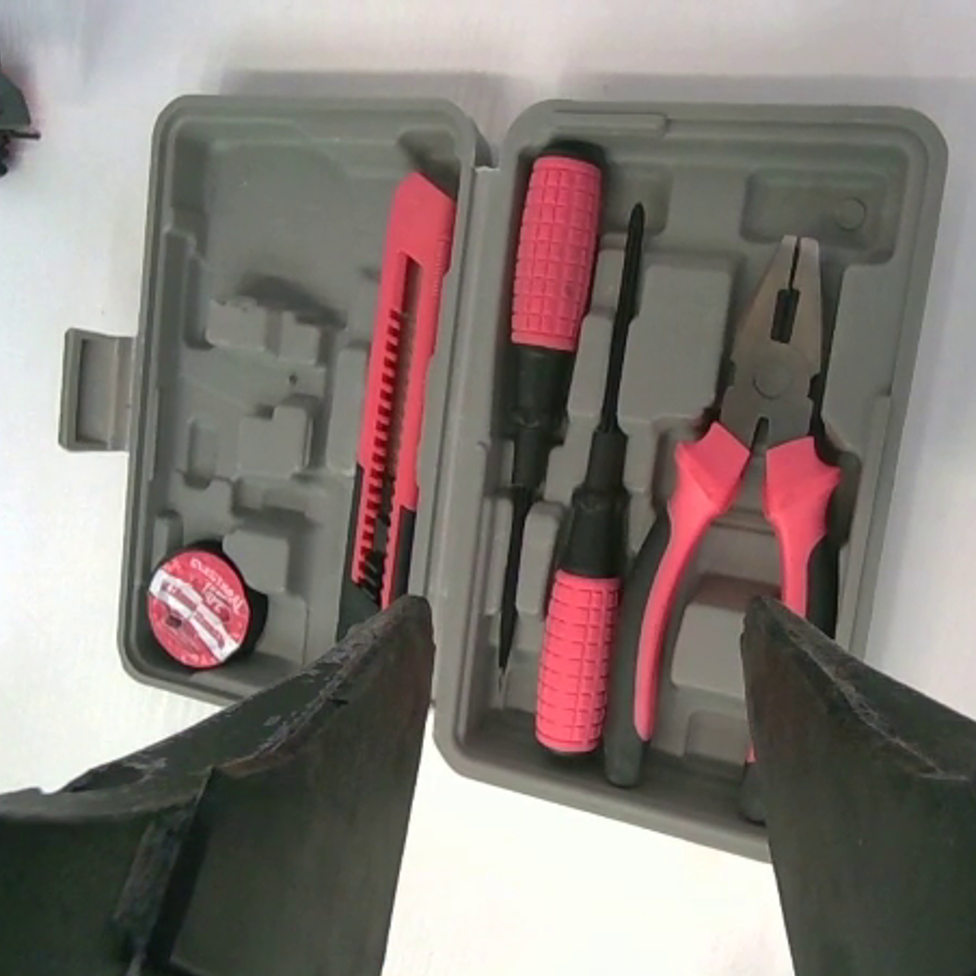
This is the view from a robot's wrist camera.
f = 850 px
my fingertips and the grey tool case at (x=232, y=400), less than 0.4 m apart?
yes
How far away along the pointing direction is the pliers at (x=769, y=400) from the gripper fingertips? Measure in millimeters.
Something like 85 mm.
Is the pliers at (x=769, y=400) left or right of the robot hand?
Right, I think.
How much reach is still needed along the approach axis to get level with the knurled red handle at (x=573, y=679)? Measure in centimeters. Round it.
4 cm.
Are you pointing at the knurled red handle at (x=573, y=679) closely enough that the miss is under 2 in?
no
